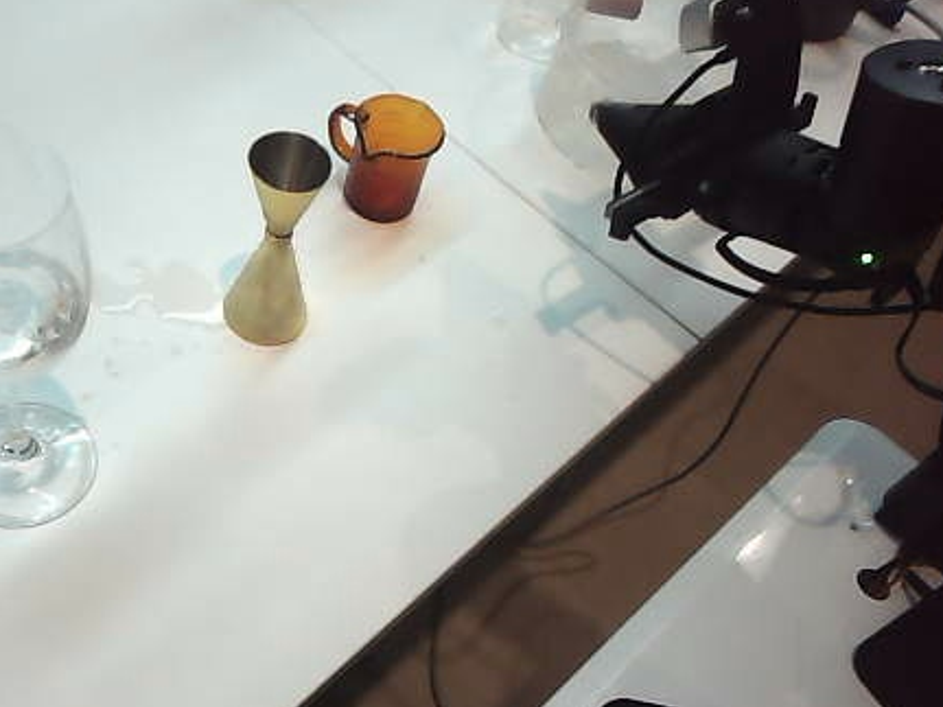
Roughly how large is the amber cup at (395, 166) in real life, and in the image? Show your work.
Real size ≈ 7.5 cm
Edge pixels: (378, 97), (406, 212)
Size in the image = √((406 - 378)² + (212 - 97)²) = 118 px
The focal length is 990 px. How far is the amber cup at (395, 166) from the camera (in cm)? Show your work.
Distance from the camera = focal length · real size / size in the image = 990 · 7.5 / 118 = 62.9 cm
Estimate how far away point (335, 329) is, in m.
0.61
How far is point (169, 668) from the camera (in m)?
0.48
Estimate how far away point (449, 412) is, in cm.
59.0
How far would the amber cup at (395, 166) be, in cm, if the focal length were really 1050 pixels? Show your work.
Distance from the camera = focal length · real size / size in the image = 1050 · 7.5 / 118 = 66.7 cm
